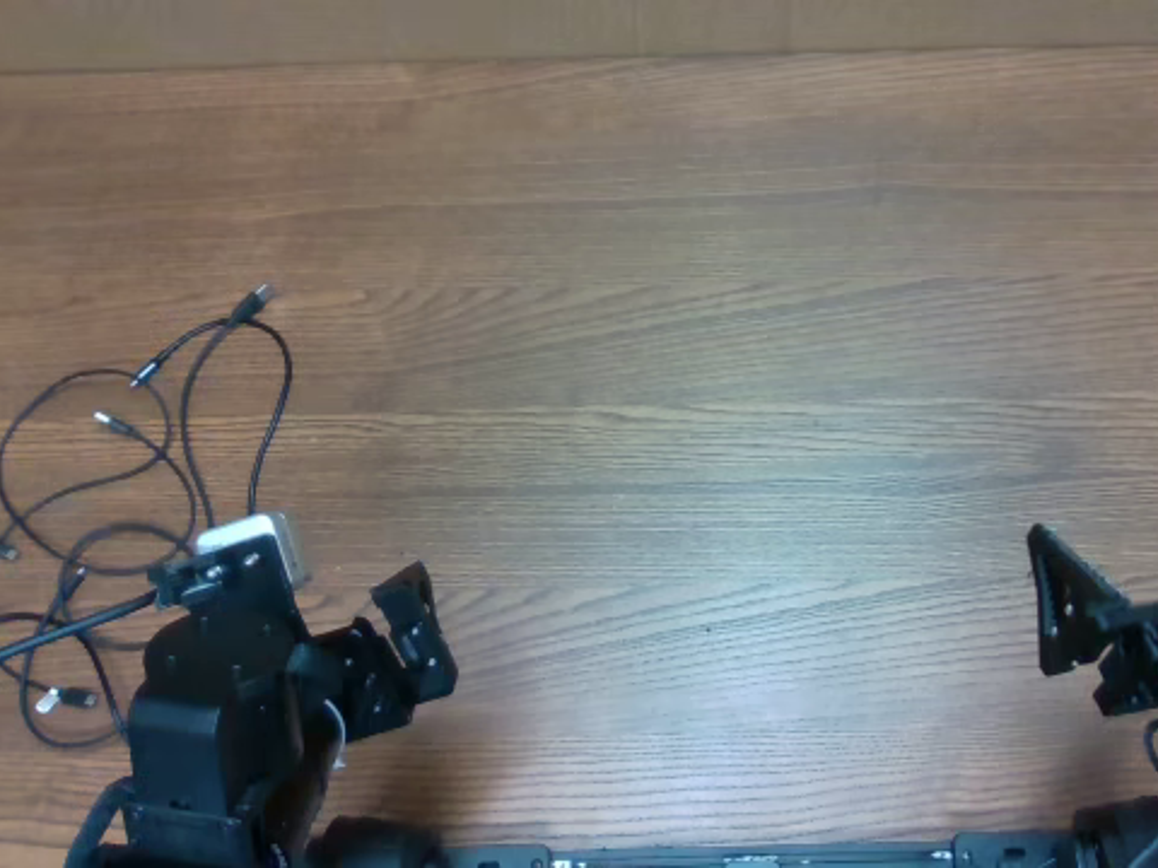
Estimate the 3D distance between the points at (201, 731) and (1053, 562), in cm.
42.5
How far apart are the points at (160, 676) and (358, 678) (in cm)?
14.1
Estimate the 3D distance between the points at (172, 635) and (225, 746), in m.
0.056
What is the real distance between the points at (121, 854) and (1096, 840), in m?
0.558
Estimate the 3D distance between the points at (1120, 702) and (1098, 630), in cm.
5.0
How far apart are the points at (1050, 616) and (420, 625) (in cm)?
33.8
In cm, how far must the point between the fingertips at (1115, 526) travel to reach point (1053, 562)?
6.2
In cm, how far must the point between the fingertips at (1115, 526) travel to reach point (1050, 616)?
7.4
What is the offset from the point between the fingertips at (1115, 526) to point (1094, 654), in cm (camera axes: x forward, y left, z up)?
-6.5, 3.6, -6.1
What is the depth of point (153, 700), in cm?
41.5
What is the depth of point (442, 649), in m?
0.584
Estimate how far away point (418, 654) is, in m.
0.578
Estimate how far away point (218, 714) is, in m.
0.415
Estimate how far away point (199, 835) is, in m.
0.438
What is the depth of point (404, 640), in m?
0.574
